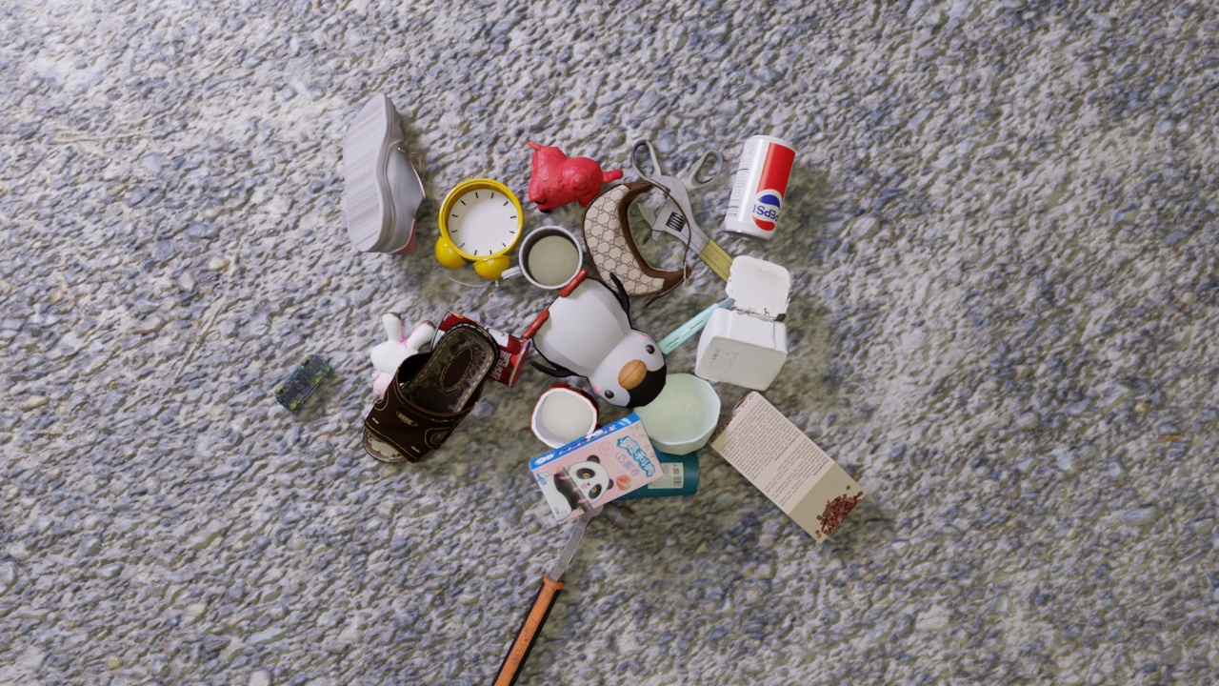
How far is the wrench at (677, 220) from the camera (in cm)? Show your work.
Edges: (647, 180), (789, 298)
Physical span across the view: about 25.5 cm
Span in the image = sqrt((789 - 647)^2 + (298 - 180)^2) = 185 px
Focal length: about 870 px
Distance = focal length * physical span / span in the image = 870 * 25.5 / 185 = 119.9 cm
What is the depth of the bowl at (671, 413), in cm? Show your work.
Edges: (633, 411), (720, 411)
Physical span across the view: about 11.7 cm
Span in the image = 720 - 633 = 87 px
Distance = focal length * physical span / span in the image = 870 * 11.7 / 87 = 117.0 cm
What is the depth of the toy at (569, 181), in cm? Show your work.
Edges: (530, 176), (622, 176)
Physical span across the view: about 12.5 cm
Span in the image = 622 - 530 = 92 px
Distance = focal length * physical span / span in the image = 870 * 12.5 / 92 = 118.2 cm
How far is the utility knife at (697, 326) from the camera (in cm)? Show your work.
Edges: (661, 351), (732, 298)
Physical span across the view: about 12.1 cm
Span in the image = sqrt((732 - 661)^2 + (351 - 298)^2) = 89 px
Distance = focal length * physical span / span in the image = 870 * 12.1 / 89 = 118.3 cm
